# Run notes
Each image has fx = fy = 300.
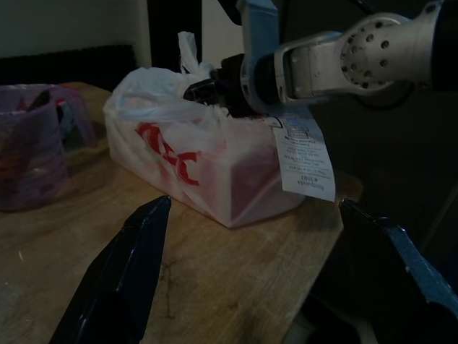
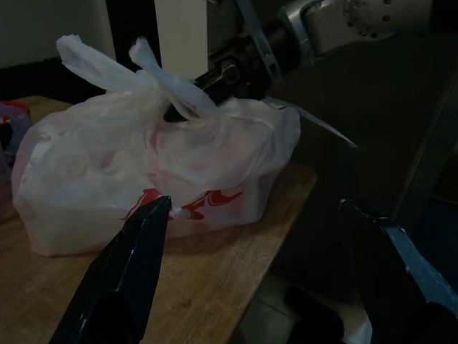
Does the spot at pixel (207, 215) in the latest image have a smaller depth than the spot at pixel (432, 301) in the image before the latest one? No
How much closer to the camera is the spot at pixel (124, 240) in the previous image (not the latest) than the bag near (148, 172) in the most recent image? 18.3 centimetres
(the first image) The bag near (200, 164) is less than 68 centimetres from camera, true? Yes
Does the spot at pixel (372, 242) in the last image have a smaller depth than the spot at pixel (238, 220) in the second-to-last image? Yes
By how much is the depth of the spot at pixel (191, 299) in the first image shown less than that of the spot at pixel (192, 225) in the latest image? 5.5 centimetres
